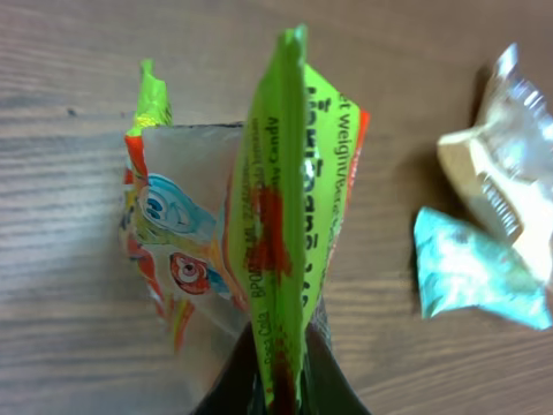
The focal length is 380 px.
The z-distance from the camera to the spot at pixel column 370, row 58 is 332 millimeters.
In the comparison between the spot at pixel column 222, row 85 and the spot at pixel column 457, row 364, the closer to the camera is the spot at pixel column 222, row 85.
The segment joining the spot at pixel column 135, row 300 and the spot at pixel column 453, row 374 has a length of 265 millimeters.
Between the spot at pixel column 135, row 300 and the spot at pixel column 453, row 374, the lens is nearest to the spot at pixel column 135, row 300.
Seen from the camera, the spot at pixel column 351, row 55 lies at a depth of 324 millimeters.
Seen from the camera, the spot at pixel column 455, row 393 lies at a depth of 311 millimeters.
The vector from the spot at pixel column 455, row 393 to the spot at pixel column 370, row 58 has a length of 299 millimeters.
